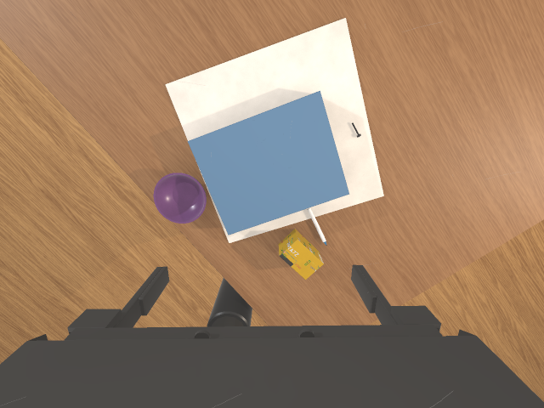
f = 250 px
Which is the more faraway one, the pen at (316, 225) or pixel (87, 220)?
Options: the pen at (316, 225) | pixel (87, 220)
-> pixel (87, 220)
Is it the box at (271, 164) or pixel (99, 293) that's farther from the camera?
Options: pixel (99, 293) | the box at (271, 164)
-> pixel (99, 293)
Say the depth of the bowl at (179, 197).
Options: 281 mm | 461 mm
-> 461 mm
